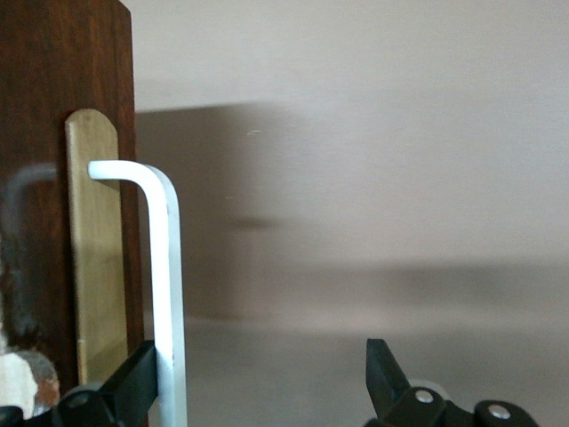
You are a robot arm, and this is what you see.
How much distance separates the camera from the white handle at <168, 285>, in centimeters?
Looks like 13.4 centimeters.
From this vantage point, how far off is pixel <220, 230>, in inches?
It's about 11.2 inches away.
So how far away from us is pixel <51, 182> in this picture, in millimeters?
About 135 millimeters.
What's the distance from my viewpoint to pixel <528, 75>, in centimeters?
The depth is 23.9 centimeters.
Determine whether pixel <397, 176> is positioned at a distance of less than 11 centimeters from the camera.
no
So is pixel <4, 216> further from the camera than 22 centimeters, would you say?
no
